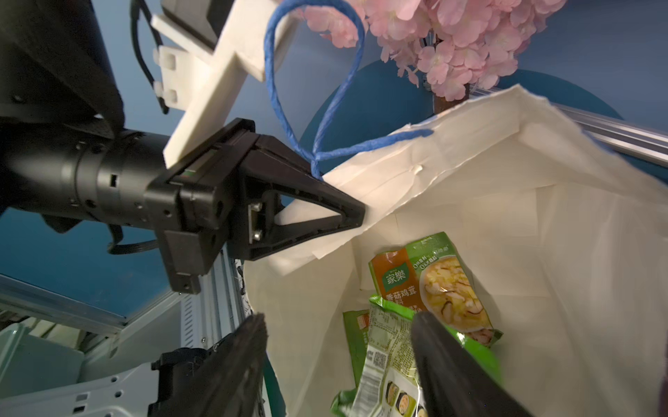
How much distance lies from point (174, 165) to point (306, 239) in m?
0.083

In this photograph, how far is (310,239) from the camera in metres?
0.163

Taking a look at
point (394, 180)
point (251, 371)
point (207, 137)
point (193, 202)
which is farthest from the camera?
point (394, 180)

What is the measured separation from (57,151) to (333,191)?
0.148 m

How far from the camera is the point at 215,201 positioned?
11.0 centimetres

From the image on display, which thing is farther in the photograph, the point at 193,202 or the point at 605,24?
the point at 605,24

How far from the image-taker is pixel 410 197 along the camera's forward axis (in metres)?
0.152

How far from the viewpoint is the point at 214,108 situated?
0.118 meters

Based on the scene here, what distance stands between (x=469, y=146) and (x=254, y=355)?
0.147 metres

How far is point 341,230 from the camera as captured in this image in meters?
0.156

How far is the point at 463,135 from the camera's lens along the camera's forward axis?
0.135 metres

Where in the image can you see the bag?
(560, 252)

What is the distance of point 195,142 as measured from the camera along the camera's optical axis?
121 millimetres

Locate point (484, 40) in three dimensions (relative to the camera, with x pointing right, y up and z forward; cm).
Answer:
(16.7, 16.7, 25.8)

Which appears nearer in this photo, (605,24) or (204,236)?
(204,236)

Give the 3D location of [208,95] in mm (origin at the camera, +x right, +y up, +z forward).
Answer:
(-58, 46, 109)

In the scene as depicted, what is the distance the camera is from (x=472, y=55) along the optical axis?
271mm

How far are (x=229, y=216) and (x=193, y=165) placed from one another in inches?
1.38
